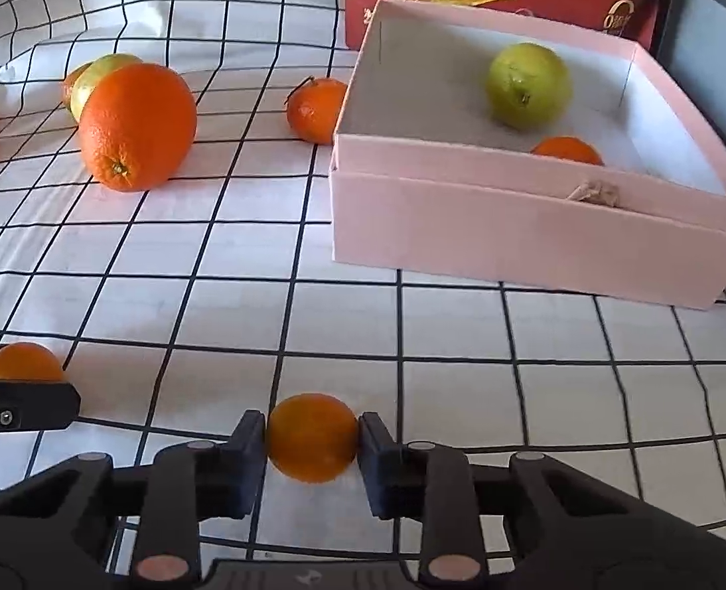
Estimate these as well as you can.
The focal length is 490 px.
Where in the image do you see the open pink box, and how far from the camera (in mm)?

column 503, row 231, 198mm

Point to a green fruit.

column 529, row 86

